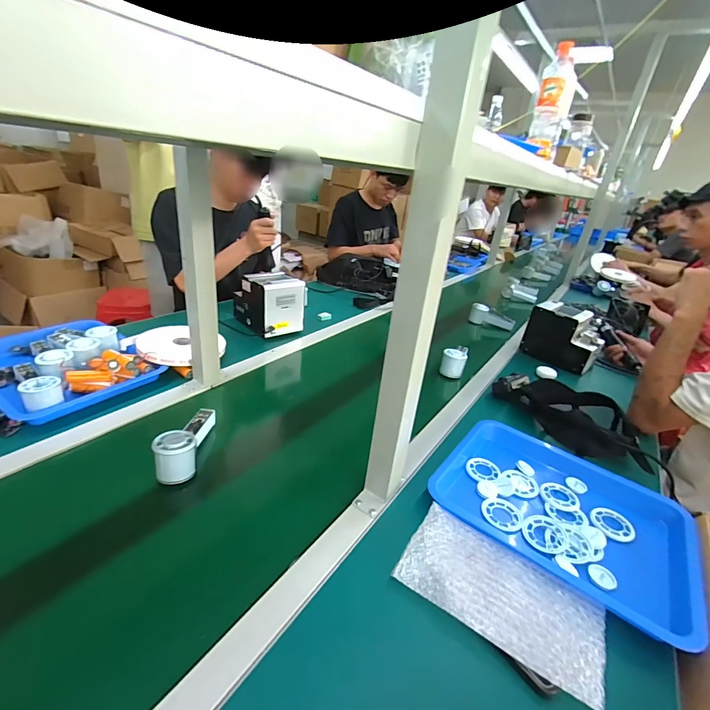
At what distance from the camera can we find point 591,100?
79.62 inches

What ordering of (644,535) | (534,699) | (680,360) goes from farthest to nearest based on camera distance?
(680,360) > (644,535) > (534,699)

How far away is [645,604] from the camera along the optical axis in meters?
0.44

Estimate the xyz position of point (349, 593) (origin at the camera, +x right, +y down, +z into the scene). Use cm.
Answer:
(-0.7, 27.5, 43.2)

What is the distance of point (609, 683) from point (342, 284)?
1252 millimetres

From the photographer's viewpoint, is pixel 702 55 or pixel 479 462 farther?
pixel 702 55

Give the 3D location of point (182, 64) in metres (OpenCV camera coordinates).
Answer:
(-0.424, -0.715, 0.921)

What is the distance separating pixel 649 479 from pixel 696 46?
65.97 inches

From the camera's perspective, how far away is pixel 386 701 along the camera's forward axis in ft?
1.21

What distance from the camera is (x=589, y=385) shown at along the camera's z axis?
923 millimetres

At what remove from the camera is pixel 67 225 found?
2.23 m

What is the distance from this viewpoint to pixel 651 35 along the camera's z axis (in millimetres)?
1456

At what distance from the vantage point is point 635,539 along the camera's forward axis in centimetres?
52.6

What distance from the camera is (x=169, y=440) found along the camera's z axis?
0.54 m

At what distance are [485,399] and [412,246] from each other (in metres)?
0.52

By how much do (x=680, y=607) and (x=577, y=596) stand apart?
11.9 centimetres

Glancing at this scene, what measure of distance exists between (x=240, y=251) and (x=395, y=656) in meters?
1.08

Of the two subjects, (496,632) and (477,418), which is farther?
(477,418)

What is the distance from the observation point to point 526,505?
563mm

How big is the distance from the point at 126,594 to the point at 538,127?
1.17m

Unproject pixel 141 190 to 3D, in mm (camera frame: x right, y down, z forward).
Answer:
(-834, -642, 1462)

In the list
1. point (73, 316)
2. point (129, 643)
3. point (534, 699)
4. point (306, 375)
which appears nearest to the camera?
point (534, 699)

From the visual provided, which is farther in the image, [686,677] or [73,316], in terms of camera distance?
[73,316]
